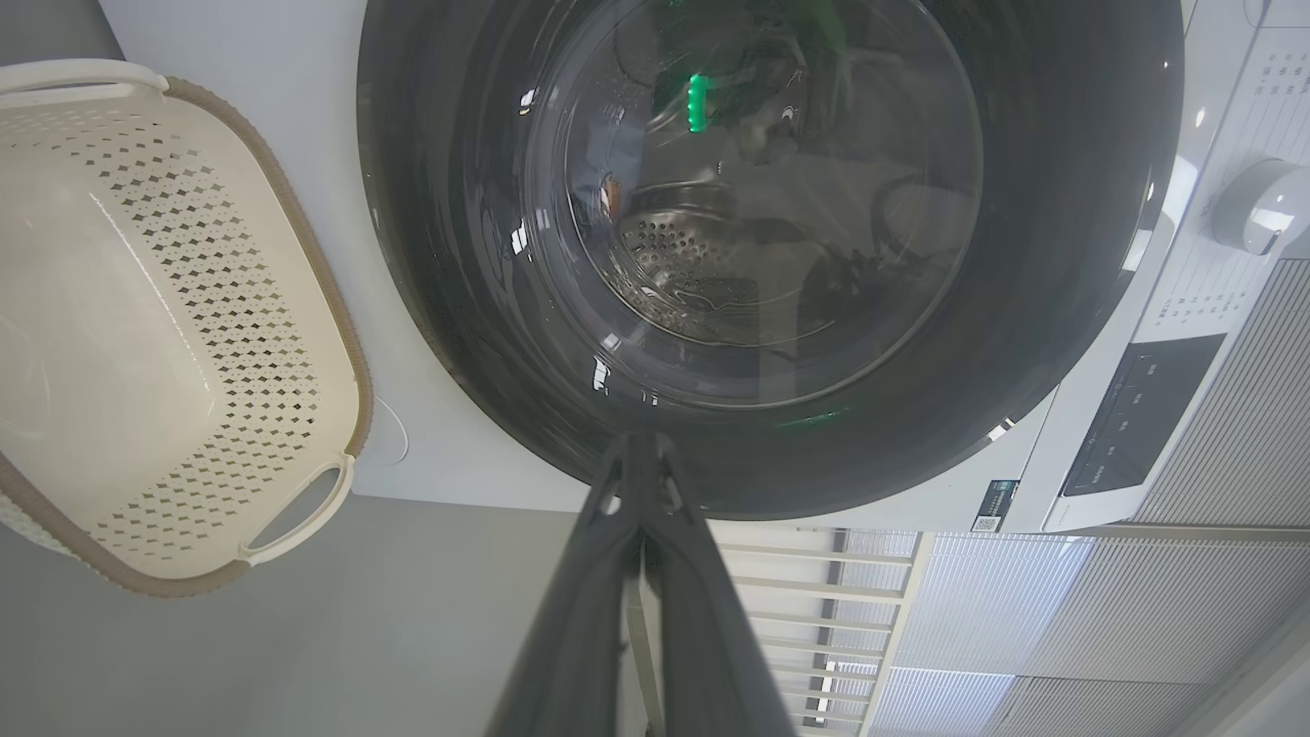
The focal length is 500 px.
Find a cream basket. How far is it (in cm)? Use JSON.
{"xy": [184, 377], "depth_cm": 39.5}
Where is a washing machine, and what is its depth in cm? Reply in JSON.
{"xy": [816, 236], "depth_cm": 33.9}
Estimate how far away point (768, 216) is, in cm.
34.1
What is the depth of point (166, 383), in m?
0.382
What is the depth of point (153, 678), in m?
0.351
